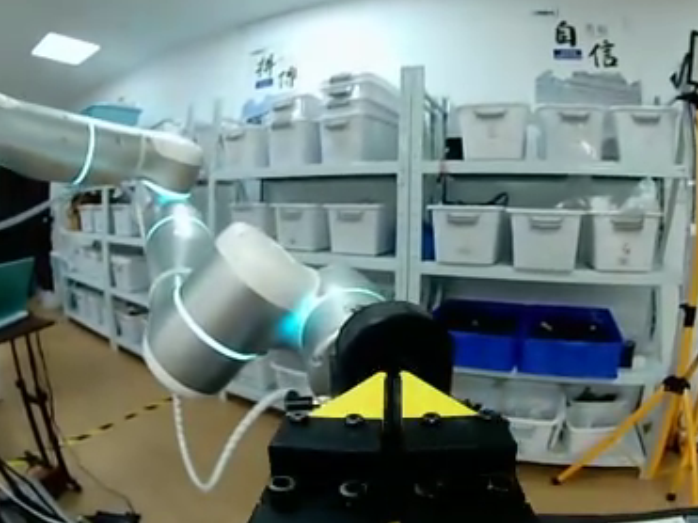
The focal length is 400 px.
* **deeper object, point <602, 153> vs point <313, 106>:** point <313, 106>
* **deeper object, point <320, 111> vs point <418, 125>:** point <320, 111>
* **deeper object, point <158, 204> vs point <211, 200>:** point <211, 200>
